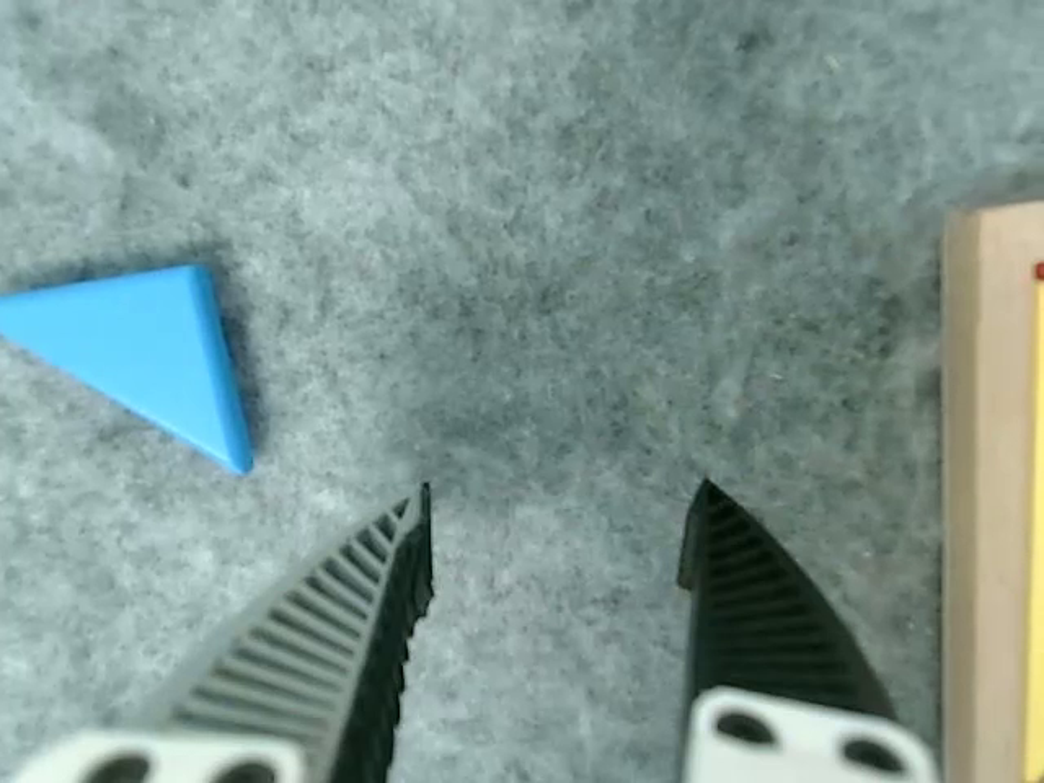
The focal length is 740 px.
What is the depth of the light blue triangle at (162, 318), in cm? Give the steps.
Real size ≈ 2.4 cm
Opposite edges: (115, 400), (194, 265)
Apparent size = √((194 - 115)² + (400 - 265)²) = 156 px
Depth = focal length · real size / apparent size = 740 · 2.4 / 156 = 11.4 cm
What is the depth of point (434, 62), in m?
0.109
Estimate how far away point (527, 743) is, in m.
0.135
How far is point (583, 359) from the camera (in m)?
0.119
